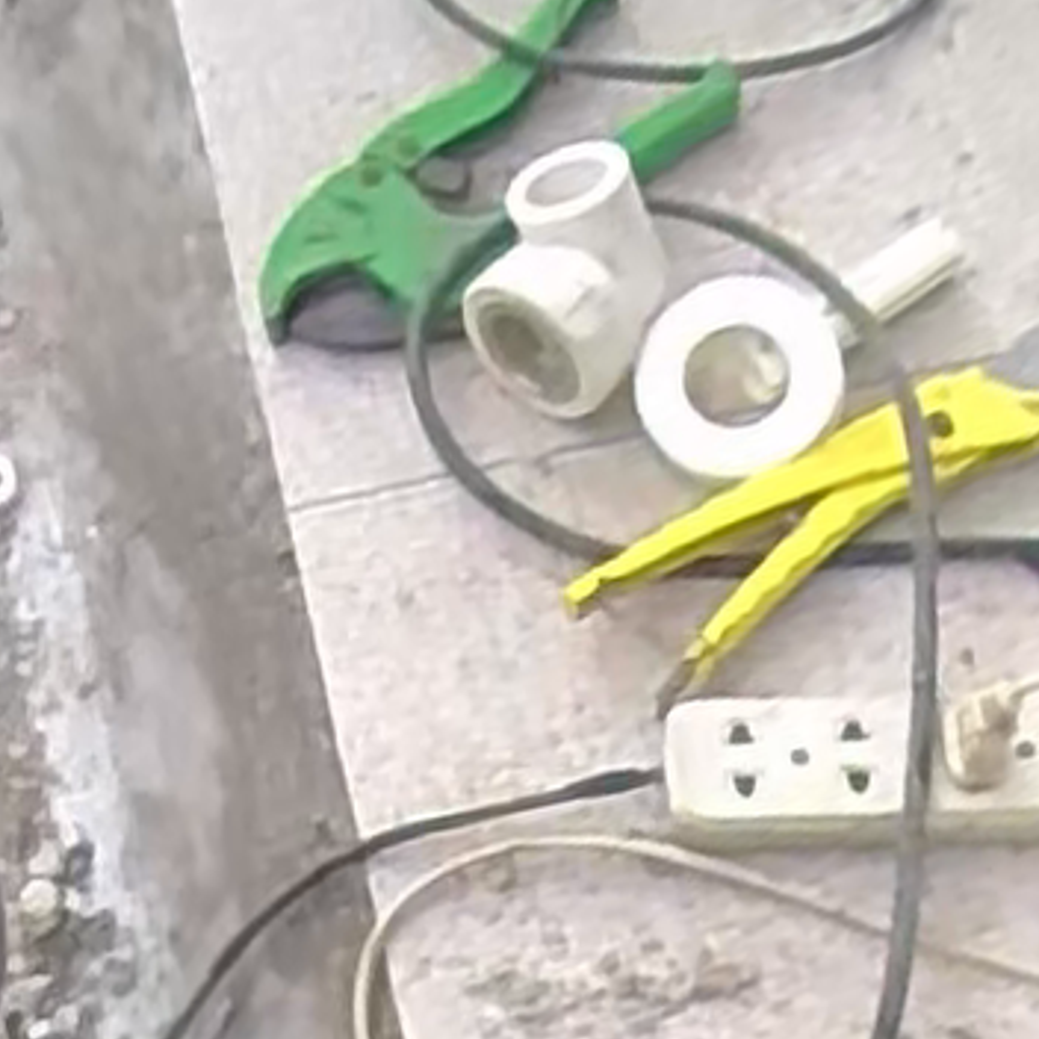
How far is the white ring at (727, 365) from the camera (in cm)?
69.0
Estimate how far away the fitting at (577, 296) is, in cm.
69.6
